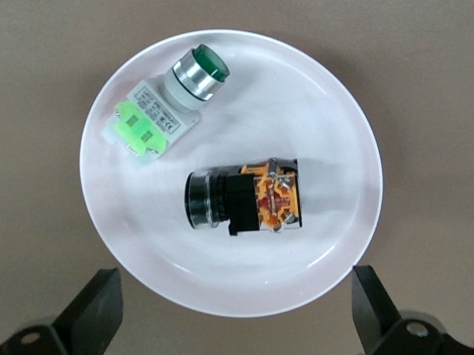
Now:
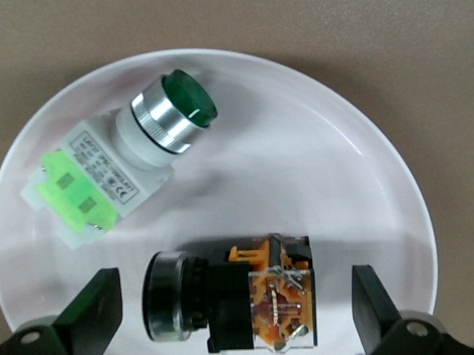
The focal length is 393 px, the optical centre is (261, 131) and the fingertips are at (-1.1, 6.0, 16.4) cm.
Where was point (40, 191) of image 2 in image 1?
[116, 128]
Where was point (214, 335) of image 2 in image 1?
[233, 221]
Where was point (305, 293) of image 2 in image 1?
[292, 190]
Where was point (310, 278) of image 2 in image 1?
[295, 179]
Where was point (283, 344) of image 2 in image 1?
[279, 227]
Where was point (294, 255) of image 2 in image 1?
[285, 167]
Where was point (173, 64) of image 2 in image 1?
[198, 41]
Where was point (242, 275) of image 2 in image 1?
[250, 180]
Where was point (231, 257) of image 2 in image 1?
[243, 171]
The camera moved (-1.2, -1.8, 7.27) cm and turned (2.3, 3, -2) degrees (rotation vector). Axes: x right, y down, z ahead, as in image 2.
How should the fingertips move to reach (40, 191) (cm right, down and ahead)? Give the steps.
In image 1: (116, 128)
Lens distortion: small
With the camera's turn undone = (116, 128) rotated by (-2.3, -3, 2) degrees = (92, 138)
Shift in y = 138 − 191 = -53 px
Pixels from centre = 138 − 131 = 7 px
Depth = (focal length × move down − pixels from centre × move ahead) / shift = (393 × (-1.8) − 7 × 7.27) / (-53) = (-707.4 − 50.89) / (-53) = -758.29 / (-53) = 14.3 cm
Right of the camera = (x − centre x) × depth / focal length = (40 − 261) × 14.3 / 393 = -8.0 cm
Down from the camera = (y − centre y) × depth / focal length = (191 − 131) × 14.3 / 393 = 2.2 cm
From the fingertips = (right, down, depth) − fingertips = (-8.0, 2.2, 14.3) − (-1.1, 6.0, 16.4) = (-6.9, -3.8, -2.1) cm
Between the fingers? no
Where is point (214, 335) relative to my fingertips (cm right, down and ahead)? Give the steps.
In image 1: (233, 221)
Lens distortion: small
With the camera's turn undone = (233, 221) rotated by (-2.3, -3, 2) degrees = (208, 237)
Shift in y = 237 − 335 = -98 px
Pixels from centre = 237 − 131 = 106 px
Depth = (focal length × move down − pixels from centre × move ahead) / shift = (393 × (-1.8) − 106 × 7.27) / (-98) = (-707.4 − 770.62) / (-98) = -1478.02 / (-98) = 15.1 cm
Right of the camera = (x − centre x) × depth / focal length = (214 − 261) × 15.1 / 393 = -1.8 cm
Down from the camera = (y − centre y) × depth / focal length = (335 − 131) × 15.1 / 393 = 7.8 cm
From the fingertips = (right, down, depth) − fingertips = (-1.8, 7.8, 15.1) − (-1.1, 6.0, 16.4) = (-0.7, 1.8, -1.3) cm
Between the fingers? maybe
